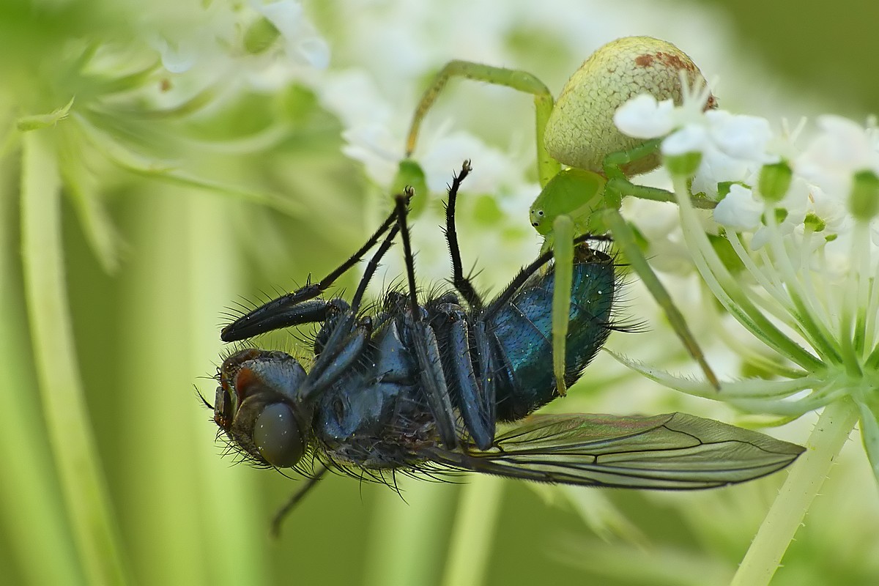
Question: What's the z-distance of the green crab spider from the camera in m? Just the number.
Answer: 0.041

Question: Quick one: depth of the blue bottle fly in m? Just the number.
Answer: 0.040

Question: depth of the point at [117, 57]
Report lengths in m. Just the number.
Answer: 0.046

